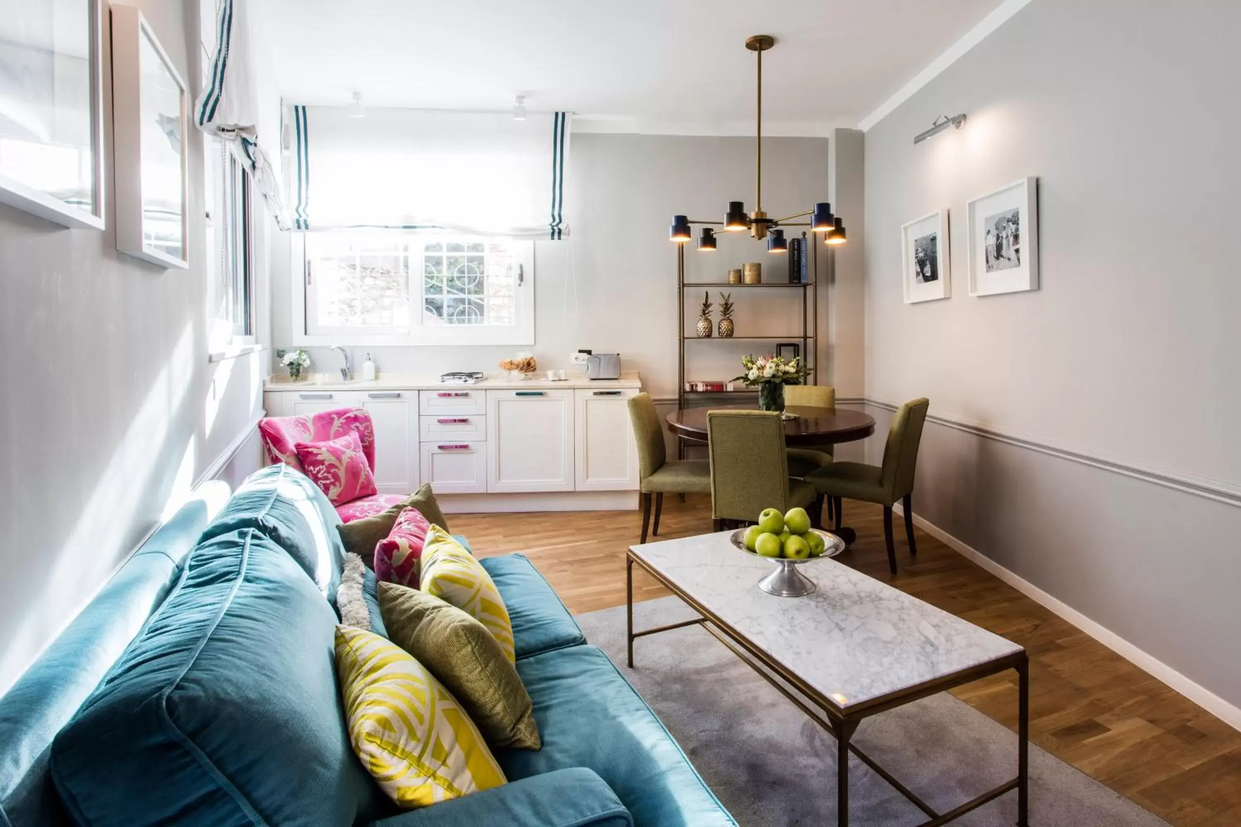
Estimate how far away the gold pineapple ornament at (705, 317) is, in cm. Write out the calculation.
Edge pixels: (705, 291), (705, 337)
Real size ≈ 32.9 cm
Size in the image = 337 − 291 = 46 px
Focal length ≈ 710 px
Depth = focal length × real size / size in the image = 710 × 32.9 / 46 = 507.8 cm
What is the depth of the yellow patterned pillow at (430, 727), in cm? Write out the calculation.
Edge pixels: (337, 625), (464, 796)
Real size ≈ 32.7 cm
Size in the image = √((464 − 337)² + (796 − 625)²) = 213 px
Depth = focal length × real size / size in the image = 710 × 32.7 / 213 = 109.0 cm
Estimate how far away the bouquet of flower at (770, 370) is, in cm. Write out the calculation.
Edge pixels: (734, 378), (807, 376)
Real size ≈ 39.2 cm
Size in the image = √((807 − 734)² + (378 − 376)²) = 73 px
Depth = focal length × real size / size in the image = 710 × 39.2 / 73 = 381.3 cm
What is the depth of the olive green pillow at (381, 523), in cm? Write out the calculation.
Edge pixels: (345, 549), (439, 506)
Real size ≈ 32.8 cm
Size in the image = √((439 − 345)² + (549 − 506)²) = 103 px
Depth = focal length × real size / size in the image = 710 × 32.8 / 103 = 226.1 cm
